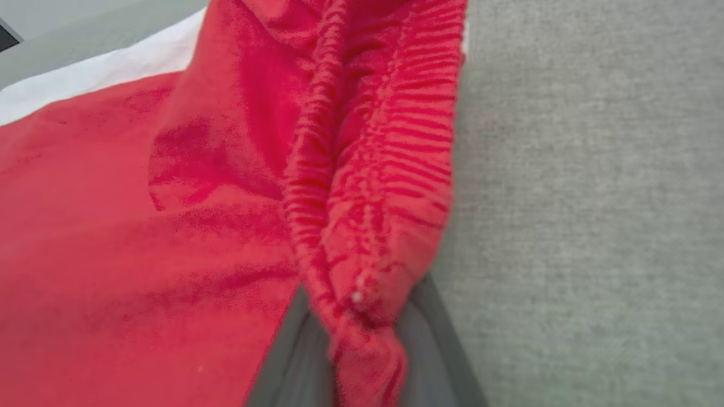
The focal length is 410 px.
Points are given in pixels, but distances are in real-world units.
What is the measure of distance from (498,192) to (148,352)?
0.338 feet

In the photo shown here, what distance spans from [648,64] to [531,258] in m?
0.071

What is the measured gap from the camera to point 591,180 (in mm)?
97

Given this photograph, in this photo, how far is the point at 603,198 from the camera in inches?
3.70

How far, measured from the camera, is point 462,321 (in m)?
0.089

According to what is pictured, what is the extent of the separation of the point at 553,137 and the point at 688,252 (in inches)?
1.67

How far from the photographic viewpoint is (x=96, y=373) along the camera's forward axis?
0.365ft

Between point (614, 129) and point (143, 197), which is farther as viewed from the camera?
point (143, 197)

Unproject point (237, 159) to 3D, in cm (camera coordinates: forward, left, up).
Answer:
(11.6, 3.6, 1.3)

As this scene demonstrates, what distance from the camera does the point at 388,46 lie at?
10.3 cm

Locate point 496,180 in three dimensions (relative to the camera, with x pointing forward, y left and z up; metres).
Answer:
(0.106, -0.036, 0.006)

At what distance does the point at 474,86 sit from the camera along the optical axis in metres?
0.130

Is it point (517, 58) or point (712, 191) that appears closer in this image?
point (712, 191)

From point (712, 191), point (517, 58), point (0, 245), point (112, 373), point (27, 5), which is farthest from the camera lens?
point (27, 5)

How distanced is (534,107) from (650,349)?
0.070m

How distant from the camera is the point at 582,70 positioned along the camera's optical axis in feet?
0.389

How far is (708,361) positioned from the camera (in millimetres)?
71

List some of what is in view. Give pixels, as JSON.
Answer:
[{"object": "gathered waistband", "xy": [373, 175]}]
